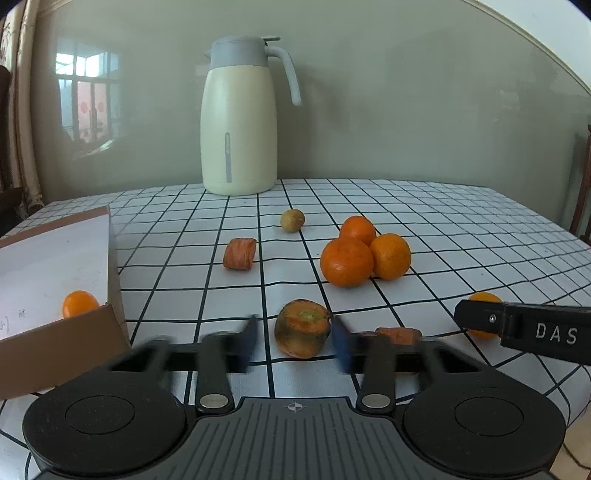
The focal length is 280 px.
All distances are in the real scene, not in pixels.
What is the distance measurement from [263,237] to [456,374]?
0.26 metres

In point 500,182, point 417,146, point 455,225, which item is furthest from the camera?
point 500,182

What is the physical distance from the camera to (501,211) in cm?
42.9

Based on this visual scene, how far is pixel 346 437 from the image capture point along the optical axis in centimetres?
4.9

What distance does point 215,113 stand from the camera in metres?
0.37

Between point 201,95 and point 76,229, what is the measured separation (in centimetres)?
36.6

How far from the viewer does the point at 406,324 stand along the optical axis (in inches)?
7.13

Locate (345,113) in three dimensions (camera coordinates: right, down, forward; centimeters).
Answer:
(10.3, -29.5, 51.4)

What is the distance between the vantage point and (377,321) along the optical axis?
186 mm

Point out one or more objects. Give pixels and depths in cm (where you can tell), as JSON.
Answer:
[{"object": "carrot stub", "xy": [302, 328], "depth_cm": 13.6}, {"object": "small brownish fruit", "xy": [292, 220], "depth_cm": 30.0}, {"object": "cream thermos jug", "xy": [239, 118], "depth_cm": 37.4}, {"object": "open cardboard box", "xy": [55, 295]}]

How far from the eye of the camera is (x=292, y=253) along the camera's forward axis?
269 millimetres

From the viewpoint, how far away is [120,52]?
0.38 metres

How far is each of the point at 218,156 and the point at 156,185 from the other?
22.5 centimetres

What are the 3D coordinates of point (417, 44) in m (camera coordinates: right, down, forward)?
(0.278, -0.481, 0.445)

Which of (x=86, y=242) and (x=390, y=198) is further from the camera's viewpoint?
(x=390, y=198)

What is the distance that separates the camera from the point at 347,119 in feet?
1.71

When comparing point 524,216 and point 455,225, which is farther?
point 524,216

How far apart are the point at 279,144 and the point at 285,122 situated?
46 millimetres
